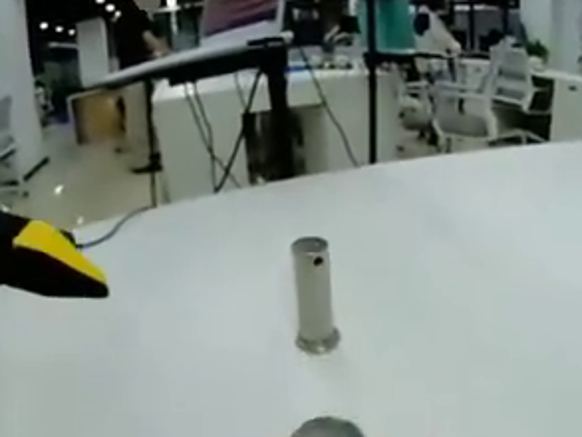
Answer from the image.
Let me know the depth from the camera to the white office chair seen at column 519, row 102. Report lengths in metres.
3.144
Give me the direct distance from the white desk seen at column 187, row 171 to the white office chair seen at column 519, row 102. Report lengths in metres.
2.830
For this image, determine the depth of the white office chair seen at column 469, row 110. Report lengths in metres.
2.095
